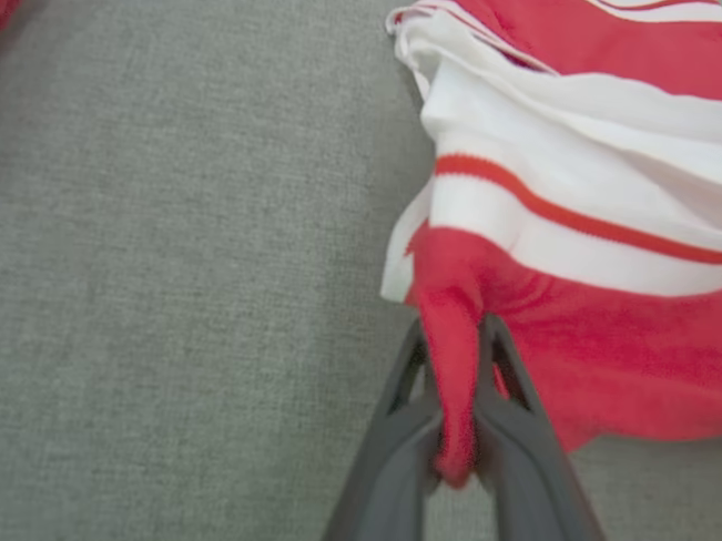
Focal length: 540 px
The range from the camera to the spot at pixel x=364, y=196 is 168 millimetres.
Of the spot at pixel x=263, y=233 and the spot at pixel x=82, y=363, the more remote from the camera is the spot at pixel x=263, y=233.
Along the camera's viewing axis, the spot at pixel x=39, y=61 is 175 millimetres out.
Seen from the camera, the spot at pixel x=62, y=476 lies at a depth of 123 millimetres.
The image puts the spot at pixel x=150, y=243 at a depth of 150 millimetres.
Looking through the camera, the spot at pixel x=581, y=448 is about 144 millimetres away.
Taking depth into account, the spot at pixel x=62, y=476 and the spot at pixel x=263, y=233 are 73 millimetres apart.
